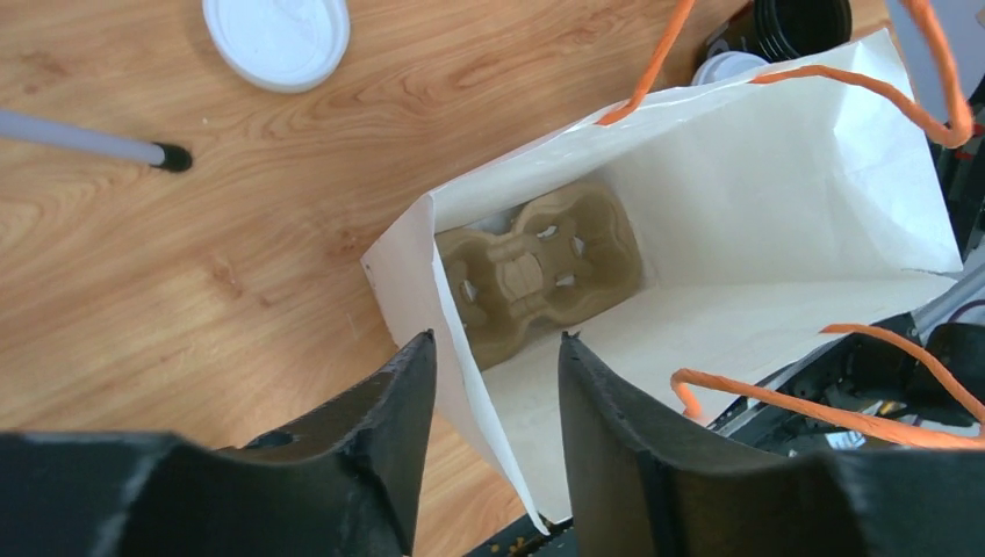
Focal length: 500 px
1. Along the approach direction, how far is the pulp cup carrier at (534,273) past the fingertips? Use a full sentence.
The axial distance from the jaws to the pulp cup carrier at (534,273) is 18.9 centimetres.
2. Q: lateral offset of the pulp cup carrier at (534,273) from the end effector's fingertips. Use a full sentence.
The left/right displacement of the pulp cup carrier at (534,273) relative to the tool tip is 2.8 centimetres to the right.
